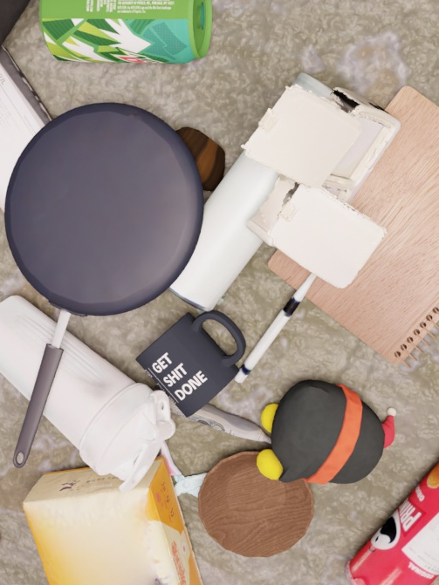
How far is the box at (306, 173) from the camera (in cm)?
63.7
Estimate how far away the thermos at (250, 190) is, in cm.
73.7
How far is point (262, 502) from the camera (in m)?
0.80
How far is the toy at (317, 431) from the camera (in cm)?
76.0
